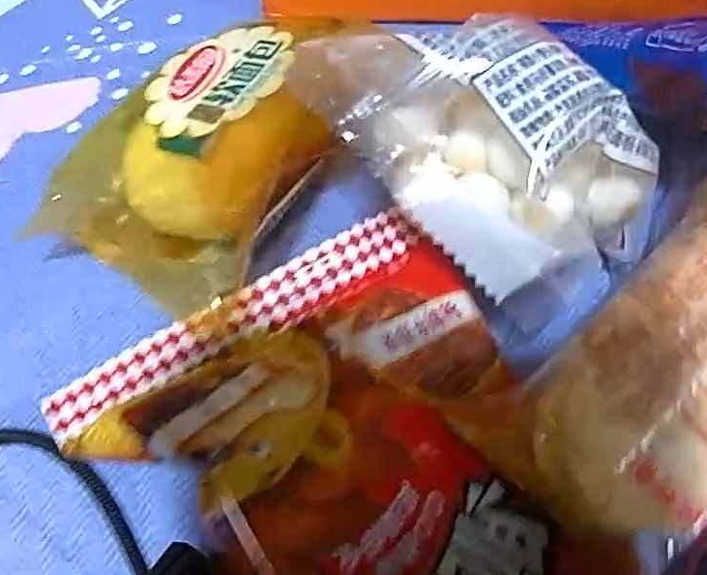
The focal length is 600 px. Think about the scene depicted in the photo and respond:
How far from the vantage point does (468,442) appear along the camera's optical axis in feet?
0.34

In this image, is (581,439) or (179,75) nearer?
(581,439)

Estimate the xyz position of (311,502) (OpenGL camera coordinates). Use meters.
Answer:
(-0.007, -0.033, -0.088)

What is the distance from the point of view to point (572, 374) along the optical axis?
0.334ft

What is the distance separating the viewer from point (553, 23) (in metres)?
0.21

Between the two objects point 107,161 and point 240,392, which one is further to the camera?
point 107,161

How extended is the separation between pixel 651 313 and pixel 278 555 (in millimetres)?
75

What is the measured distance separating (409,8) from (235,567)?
195 mm

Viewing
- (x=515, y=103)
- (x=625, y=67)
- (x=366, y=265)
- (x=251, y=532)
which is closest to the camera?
(x=251, y=532)

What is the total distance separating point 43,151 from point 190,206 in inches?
3.72

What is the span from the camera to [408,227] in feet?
0.45

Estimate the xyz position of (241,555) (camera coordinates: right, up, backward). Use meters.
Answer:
(-0.018, -0.039, -0.083)

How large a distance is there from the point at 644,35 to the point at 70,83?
0.654 feet

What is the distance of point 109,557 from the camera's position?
4.71 inches

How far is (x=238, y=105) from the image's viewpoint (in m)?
0.13

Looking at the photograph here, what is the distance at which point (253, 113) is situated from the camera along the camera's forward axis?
5.21 inches

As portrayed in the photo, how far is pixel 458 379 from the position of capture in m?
0.11

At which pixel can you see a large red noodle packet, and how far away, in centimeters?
[422, 570], 8.9 centimeters
